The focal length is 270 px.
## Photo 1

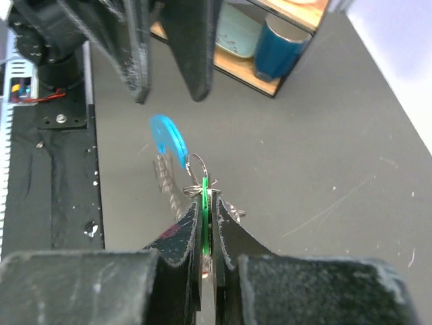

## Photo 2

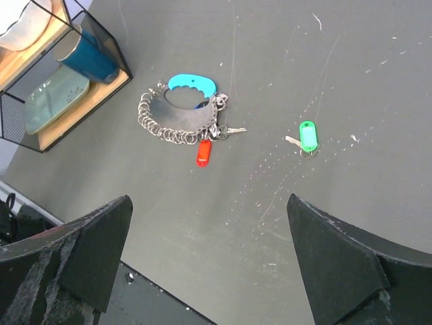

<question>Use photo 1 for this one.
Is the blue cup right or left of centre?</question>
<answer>Right</answer>
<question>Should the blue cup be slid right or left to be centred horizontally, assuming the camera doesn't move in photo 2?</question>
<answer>Right</answer>
